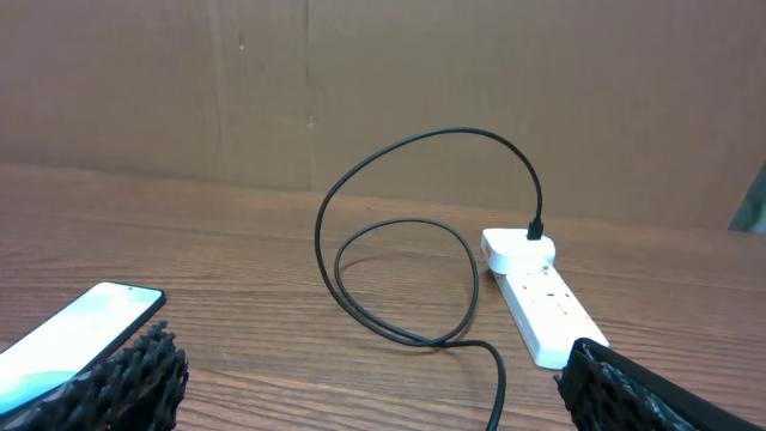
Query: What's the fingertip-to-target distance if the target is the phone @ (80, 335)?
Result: 346 mm.
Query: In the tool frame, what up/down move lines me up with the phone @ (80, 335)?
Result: Down: 156 mm.
